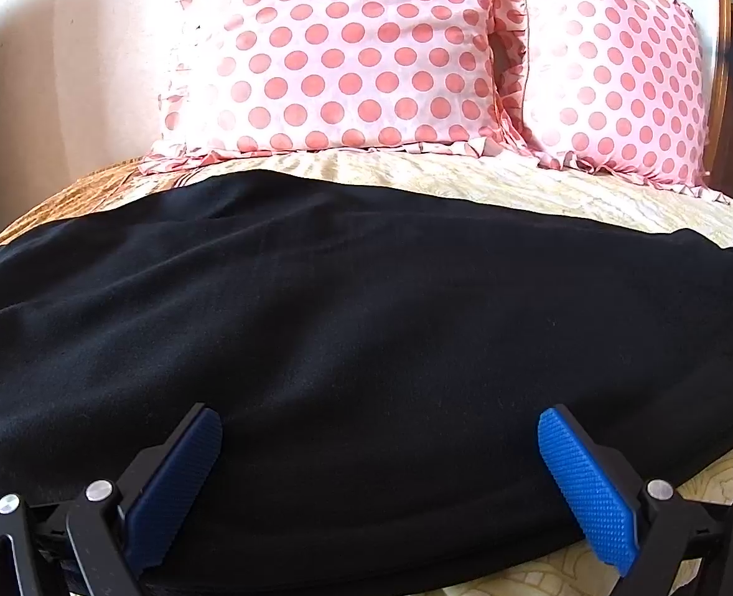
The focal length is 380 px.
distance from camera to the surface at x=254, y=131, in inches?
Approximately 16.9 inches.

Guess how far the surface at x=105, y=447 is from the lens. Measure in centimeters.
Approximately 9.6 centimeters.

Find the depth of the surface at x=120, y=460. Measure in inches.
Approximately 3.7 inches.

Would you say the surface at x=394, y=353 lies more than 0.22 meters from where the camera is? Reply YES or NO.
NO.

